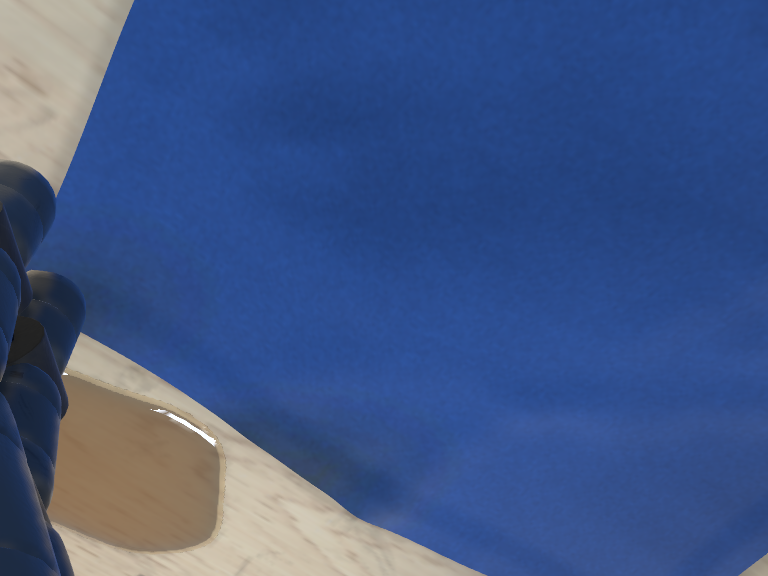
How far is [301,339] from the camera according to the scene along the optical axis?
0.21 m

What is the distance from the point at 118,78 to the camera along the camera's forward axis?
0.18 m

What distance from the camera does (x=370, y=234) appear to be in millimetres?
192

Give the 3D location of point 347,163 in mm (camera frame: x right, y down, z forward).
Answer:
(-10, -34, 184)

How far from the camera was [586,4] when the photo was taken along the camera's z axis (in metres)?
0.16

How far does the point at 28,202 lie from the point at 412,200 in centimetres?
10.1

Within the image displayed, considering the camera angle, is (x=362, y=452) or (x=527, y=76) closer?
(x=527, y=76)

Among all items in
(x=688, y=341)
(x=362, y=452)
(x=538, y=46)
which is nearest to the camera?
(x=538, y=46)

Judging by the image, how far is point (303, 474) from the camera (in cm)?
22.9

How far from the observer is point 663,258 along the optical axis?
191mm

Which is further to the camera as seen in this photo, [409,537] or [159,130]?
[409,537]

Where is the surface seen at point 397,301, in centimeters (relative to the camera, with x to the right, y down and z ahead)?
(0.4, 0.4, 20.1)

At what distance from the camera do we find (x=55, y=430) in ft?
0.34

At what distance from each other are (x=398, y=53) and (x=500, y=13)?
0.03 m

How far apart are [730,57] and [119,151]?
16.2 centimetres

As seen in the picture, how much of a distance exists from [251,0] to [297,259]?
70mm

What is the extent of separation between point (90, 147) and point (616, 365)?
6.54 inches

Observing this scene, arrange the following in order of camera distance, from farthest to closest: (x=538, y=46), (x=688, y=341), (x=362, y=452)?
1. (x=362, y=452)
2. (x=688, y=341)
3. (x=538, y=46)

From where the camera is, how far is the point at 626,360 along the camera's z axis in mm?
206

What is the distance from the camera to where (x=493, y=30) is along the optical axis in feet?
0.55

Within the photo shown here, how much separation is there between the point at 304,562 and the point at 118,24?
0.635 ft

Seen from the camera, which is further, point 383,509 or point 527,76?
point 383,509

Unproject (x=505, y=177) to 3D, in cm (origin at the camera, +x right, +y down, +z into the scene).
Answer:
(3.3, -3.0, 18.4)
